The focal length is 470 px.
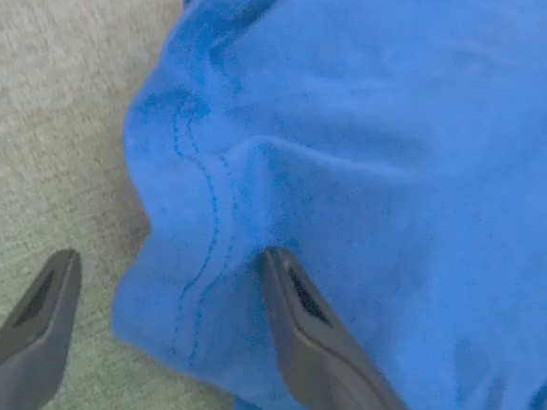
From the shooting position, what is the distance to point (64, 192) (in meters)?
0.11

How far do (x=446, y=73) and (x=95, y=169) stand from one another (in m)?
0.09

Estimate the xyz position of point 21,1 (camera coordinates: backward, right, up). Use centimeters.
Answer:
(-11.2, -6.6, 5.5)

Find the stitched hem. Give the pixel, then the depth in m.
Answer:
[202, 218], 0.100 m

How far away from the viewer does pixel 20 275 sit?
0.10 meters

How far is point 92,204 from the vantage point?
11.4 cm

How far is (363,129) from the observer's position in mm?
118

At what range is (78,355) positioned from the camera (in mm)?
109

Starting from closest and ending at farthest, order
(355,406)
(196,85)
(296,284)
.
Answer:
(355,406), (296,284), (196,85)

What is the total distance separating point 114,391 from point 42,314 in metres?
0.04

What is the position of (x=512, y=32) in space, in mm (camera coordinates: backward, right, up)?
(-146, 63, 47)

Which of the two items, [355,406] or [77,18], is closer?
[355,406]

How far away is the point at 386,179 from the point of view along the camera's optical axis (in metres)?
0.11

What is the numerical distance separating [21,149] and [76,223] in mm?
24

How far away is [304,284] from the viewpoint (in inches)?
3.71

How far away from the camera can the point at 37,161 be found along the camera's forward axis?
109mm

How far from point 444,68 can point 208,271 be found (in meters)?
0.08

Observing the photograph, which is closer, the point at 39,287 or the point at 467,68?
the point at 39,287
